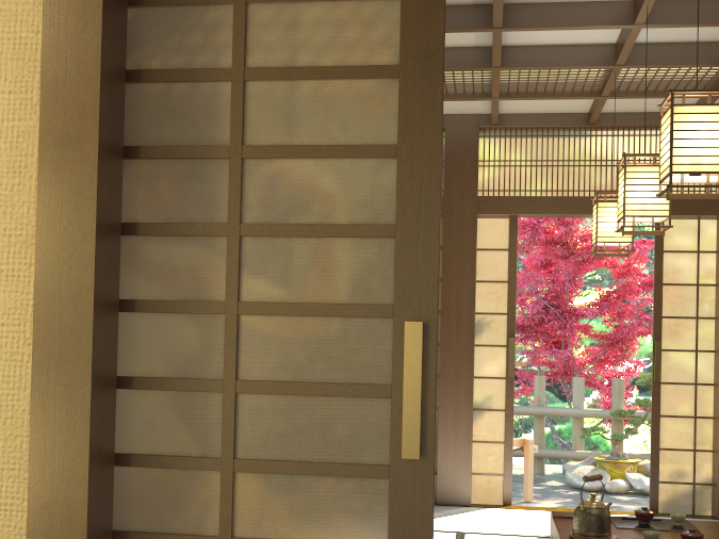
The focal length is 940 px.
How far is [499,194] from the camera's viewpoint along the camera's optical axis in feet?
24.0

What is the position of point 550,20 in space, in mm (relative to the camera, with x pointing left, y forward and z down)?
(-995, 5030, -1296)

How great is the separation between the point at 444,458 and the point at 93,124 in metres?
5.50

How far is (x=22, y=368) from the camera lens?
2094 mm

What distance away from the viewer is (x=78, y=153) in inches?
81.1

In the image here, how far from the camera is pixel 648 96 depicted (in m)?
6.35

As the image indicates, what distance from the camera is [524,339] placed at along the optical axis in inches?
409

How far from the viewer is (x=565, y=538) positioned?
14.3 feet

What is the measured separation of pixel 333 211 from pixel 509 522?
15.9ft

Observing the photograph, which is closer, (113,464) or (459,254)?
(113,464)

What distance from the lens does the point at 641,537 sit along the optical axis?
14.5ft

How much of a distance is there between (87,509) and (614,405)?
27.5ft

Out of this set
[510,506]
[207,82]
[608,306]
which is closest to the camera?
[207,82]

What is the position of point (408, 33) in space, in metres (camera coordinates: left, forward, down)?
(-0.11, 2.16, -0.53)

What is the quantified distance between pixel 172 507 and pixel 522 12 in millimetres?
3697

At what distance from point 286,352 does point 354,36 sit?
0.73 meters

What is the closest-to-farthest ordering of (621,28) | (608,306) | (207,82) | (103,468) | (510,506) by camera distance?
(103,468), (207,82), (621,28), (510,506), (608,306)

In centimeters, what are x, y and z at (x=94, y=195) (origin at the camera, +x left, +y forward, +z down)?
(57, 205, -16)

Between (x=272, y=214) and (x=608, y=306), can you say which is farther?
(x=608, y=306)

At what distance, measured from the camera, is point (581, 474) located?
29.0ft

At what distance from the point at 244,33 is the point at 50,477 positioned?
109cm

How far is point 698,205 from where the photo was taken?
7.04 metres

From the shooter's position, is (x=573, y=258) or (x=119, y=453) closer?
(x=119, y=453)
